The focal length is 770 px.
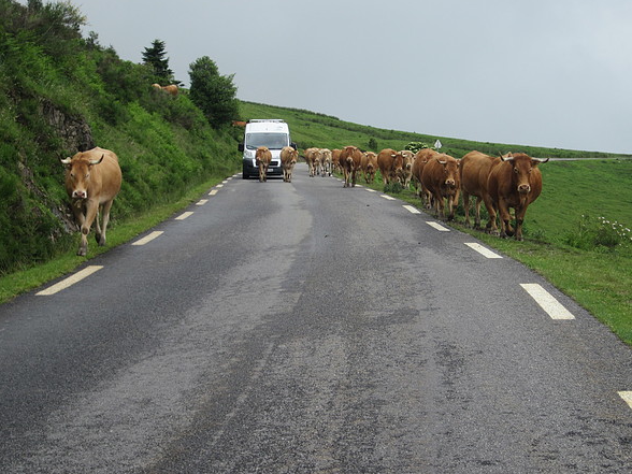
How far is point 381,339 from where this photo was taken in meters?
6.11

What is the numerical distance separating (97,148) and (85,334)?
7338mm

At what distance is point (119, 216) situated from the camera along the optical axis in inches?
641

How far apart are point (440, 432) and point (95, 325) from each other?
3.73m

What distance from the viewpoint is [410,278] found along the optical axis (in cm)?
893

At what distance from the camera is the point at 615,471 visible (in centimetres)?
361

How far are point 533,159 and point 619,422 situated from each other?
1063 cm

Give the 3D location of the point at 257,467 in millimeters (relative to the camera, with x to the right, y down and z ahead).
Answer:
(-282, 1107, 3687)

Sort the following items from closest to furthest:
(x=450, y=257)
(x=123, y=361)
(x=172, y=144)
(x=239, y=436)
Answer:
(x=239, y=436)
(x=123, y=361)
(x=450, y=257)
(x=172, y=144)

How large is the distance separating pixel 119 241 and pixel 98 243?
0.41 metres

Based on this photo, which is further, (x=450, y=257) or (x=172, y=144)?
(x=172, y=144)

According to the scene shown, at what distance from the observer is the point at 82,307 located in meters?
7.57

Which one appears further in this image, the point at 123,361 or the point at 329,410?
the point at 123,361

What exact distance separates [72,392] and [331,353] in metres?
1.86

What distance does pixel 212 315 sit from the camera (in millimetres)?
7116

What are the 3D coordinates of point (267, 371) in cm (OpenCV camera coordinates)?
(-34, 92, 527)

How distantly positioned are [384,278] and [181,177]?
18490 millimetres

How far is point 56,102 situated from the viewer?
52.2ft

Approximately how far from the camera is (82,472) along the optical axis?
3.67 m

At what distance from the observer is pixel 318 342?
601cm

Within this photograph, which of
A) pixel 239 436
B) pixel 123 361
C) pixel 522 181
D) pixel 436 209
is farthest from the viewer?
pixel 436 209

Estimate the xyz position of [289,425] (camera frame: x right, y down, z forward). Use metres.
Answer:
(-0.15, 1.04, 4.24)

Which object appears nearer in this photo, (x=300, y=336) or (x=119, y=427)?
(x=119, y=427)
